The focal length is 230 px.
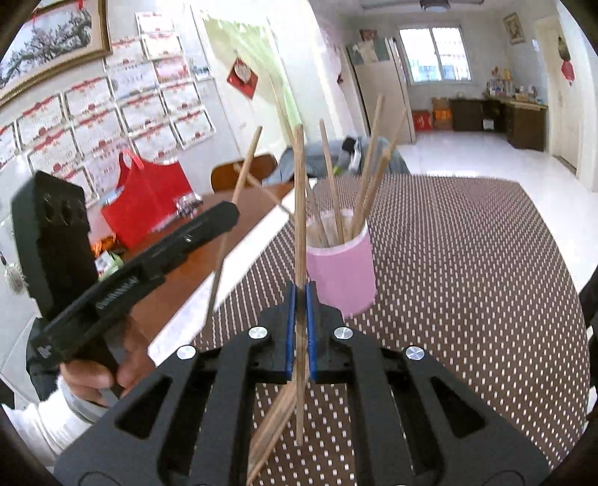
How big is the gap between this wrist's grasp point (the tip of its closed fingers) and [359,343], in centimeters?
5.8

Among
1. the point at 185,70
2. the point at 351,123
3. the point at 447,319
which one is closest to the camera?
the point at 447,319

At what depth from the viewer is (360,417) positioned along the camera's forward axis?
0.045 meters

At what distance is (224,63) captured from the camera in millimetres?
1385

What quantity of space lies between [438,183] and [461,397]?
542 millimetres

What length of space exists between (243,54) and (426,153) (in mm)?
2460

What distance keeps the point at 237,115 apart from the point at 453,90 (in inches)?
158.13

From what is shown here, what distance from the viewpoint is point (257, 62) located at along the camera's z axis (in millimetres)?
1626

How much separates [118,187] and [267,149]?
1.358 meters

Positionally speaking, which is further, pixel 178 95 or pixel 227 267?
pixel 178 95

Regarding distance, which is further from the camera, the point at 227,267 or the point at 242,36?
the point at 242,36

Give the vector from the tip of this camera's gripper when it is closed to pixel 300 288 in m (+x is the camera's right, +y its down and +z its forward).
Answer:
(0.000, -0.005, -0.008)

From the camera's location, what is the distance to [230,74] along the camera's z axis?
57.84 inches

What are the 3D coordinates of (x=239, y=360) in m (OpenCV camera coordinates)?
(-0.020, 0.043, 0.066)

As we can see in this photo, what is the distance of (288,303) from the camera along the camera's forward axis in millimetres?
102

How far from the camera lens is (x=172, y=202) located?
2.924 feet

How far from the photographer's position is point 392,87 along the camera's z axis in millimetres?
2714

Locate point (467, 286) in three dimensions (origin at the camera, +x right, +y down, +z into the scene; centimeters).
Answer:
(22.2, 7.3, 24.1)

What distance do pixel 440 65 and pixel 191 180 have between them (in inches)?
179.37

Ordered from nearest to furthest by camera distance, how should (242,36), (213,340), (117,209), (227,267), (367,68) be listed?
(213,340)
(227,267)
(117,209)
(242,36)
(367,68)

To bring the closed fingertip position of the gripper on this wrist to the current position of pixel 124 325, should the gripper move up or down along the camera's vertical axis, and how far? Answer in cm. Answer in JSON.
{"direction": "down", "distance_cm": 2.9}

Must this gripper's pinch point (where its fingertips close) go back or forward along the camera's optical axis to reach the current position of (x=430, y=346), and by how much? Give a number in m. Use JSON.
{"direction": "forward", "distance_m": 0.068}

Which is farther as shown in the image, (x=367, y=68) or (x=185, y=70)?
(x=367, y=68)

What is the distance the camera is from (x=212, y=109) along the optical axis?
1.261m

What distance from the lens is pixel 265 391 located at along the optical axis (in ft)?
0.681

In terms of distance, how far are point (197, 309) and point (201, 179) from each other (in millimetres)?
1077

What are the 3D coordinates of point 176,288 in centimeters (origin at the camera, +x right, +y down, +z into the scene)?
(-25.4, 12.0, 42.1)
